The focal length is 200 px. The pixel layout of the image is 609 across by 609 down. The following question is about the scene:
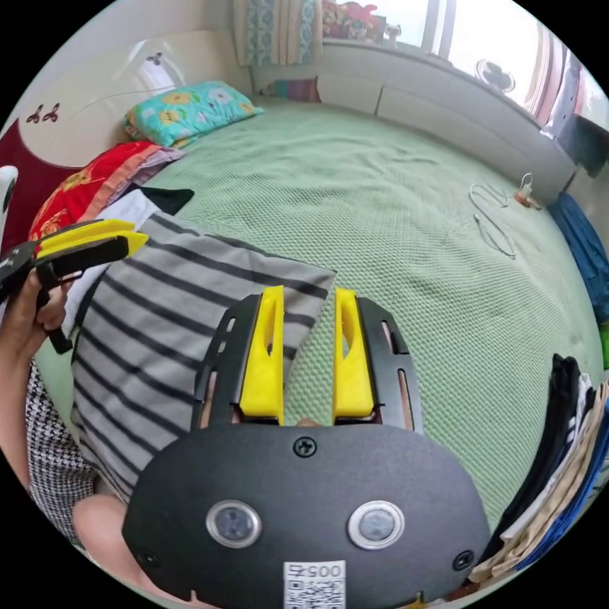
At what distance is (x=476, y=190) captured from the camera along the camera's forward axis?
0.382 m

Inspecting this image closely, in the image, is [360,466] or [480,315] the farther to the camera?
[480,315]

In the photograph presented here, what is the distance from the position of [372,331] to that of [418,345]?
14.2 cm

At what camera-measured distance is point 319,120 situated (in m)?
0.535

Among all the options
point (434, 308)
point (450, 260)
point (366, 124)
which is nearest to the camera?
point (434, 308)

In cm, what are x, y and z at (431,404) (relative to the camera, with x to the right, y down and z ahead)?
(12.9, 10.5, 16.2)

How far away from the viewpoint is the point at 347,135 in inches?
18.22

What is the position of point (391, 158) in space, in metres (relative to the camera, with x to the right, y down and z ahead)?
(0.235, -0.396, 0.412)

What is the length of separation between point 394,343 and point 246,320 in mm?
69

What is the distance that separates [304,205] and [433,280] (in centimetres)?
21.8

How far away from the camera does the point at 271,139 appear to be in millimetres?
429

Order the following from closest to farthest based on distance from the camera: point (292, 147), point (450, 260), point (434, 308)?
point (434, 308), point (450, 260), point (292, 147)

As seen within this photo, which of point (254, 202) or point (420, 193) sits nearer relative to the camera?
point (254, 202)

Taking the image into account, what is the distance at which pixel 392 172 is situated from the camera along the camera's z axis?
367 millimetres

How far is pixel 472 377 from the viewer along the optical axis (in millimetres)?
168

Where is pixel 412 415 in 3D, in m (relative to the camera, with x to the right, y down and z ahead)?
(0.037, 0.039, 0.057)

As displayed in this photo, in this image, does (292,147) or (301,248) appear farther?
(292,147)

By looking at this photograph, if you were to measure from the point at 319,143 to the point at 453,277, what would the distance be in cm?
46.6

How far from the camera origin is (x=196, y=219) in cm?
27.3

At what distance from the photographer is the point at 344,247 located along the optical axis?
0.244 metres

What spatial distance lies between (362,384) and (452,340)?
196 millimetres

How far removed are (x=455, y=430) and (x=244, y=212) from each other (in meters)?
0.393

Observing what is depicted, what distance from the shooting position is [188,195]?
0.299 m
